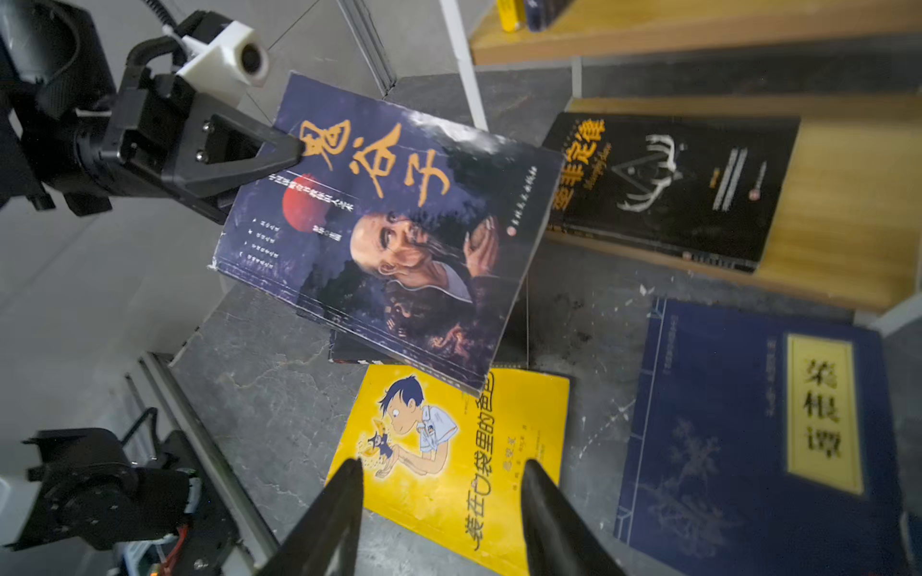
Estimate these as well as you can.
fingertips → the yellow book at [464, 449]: 8.0 inches
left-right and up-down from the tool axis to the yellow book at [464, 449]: right 0.9 inches / down 6.1 inches
